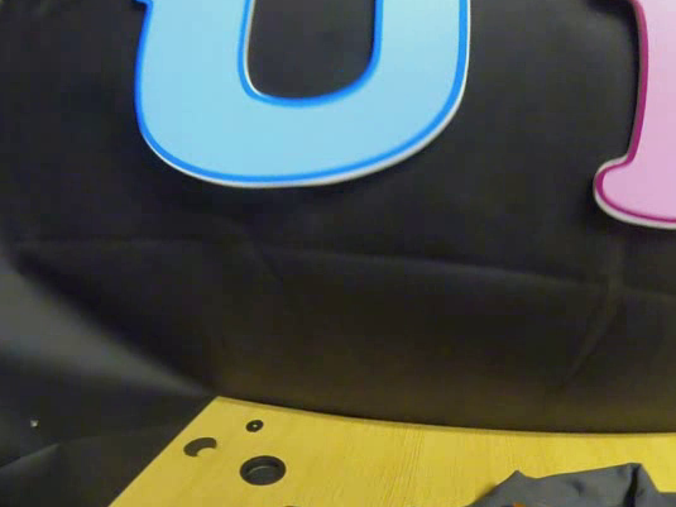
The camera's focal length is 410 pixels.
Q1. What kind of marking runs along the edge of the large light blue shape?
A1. A darker blue outline

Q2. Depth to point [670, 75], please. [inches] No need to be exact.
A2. It's 9 inches away.

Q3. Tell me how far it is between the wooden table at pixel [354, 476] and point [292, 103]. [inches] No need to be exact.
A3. Somewhere around 16 inches.

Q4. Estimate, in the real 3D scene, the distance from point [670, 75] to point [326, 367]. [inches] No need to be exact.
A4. Straight line: 19 inches.

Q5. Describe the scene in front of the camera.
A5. Large cut-out shapes that look like letters, one light blue and one pink, are in front of a black backdrop with some creases. Below is a yellowish wooden surface with dark round holes or fittings near its left corner. Some dark, crumpled fabric lies at the bottom right.

